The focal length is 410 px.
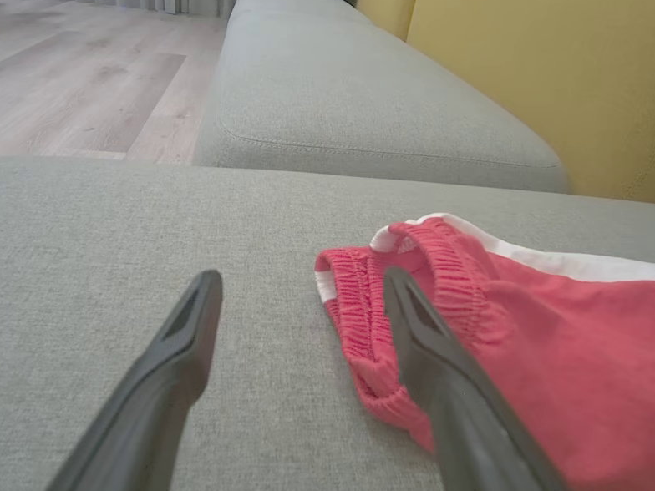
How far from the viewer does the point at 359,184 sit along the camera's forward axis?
0.381 metres

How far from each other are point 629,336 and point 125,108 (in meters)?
1.550

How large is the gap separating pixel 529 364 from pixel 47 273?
0.244m

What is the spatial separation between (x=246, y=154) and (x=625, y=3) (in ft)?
1.967

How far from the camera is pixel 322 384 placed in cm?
18.7

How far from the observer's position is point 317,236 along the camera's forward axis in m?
0.284

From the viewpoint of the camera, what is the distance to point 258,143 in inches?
20.74

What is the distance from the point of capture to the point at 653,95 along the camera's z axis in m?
0.565

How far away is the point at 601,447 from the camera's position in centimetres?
16.0

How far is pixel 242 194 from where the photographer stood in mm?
329

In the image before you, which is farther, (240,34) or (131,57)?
(131,57)

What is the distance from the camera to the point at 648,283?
0.240 metres

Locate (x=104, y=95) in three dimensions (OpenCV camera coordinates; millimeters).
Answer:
(-834, -562, 1461)

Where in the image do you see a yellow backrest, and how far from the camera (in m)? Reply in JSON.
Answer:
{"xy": [601, 53], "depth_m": 0.645}

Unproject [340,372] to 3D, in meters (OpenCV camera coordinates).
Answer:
(0.006, 0.060, 0.193)

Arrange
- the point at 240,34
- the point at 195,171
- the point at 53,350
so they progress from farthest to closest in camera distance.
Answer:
the point at 240,34
the point at 195,171
the point at 53,350

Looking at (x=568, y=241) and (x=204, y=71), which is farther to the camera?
(x=204, y=71)

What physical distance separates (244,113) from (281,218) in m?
0.321
